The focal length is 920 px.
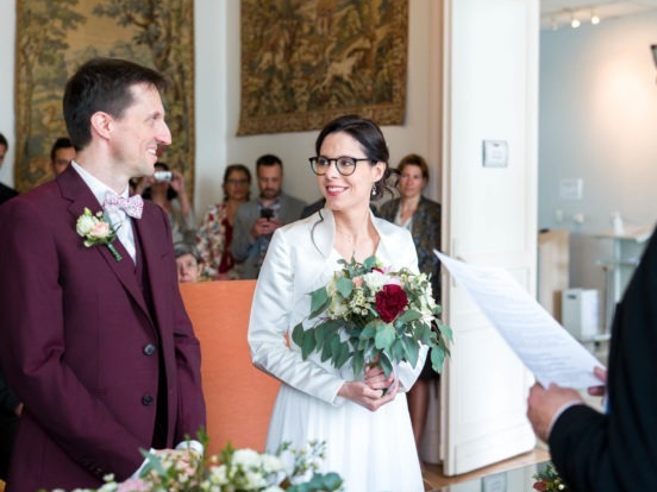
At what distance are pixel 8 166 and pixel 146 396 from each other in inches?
200

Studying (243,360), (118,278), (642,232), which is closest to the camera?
(118,278)

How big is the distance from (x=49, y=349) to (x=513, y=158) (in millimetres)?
4096

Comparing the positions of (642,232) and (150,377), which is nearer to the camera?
(150,377)

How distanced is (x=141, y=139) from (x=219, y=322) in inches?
36.6

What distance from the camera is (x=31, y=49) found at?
6.73 m

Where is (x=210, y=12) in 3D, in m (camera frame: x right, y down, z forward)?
(-0.97, -1.92, 7.58)

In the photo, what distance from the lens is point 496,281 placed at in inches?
48.2

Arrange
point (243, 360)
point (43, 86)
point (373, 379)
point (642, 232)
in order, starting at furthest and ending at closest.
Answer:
1. point (642, 232)
2. point (43, 86)
3. point (243, 360)
4. point (373, 379)

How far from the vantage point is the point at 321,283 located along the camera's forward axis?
253cm

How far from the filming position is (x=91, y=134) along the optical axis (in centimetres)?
210

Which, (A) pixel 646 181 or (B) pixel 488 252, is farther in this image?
(A) pixel 646 181

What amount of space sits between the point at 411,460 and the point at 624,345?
1.59 metres

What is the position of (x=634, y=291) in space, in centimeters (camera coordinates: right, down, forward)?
(34, 5, 101)

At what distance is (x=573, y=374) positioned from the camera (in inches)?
47.3

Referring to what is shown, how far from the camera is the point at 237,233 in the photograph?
653 centimetres

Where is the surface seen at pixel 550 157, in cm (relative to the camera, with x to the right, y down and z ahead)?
(251, -100, 1036)

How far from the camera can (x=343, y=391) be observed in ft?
7.93

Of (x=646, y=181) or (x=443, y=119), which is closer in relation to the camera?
(x=443, y=119)

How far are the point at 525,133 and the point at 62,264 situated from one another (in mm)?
4159

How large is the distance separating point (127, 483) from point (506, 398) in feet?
15.6

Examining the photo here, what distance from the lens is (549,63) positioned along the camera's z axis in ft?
34.0

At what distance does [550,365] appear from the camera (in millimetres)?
1215
